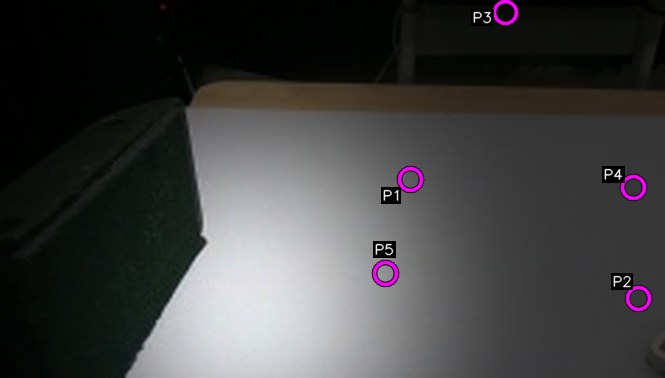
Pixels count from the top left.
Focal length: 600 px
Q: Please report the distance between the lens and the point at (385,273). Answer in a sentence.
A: Measured from the camera, the point at (385,273) is 291 millimetres away.
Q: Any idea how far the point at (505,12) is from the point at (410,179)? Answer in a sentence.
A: The point at (505,12) and the point at (410,179) are 1561 millimetres apart.
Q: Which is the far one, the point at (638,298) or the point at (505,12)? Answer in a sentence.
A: Of the point at (638,298) and the point at (505,12), the one with the larger depth is the point at (505,12).
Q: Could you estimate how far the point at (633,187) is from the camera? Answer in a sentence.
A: From the viewpoint of this photo, the point at (633,187) is 356 millimetres away.
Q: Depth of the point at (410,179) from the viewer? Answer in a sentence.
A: Relative to the camera, the point at (410,179) sits at a depth of 366 millimetres.
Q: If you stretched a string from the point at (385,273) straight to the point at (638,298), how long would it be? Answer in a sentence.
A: Between the point at (385,273) and the point at (638,298), the distance is 121 millimetres.
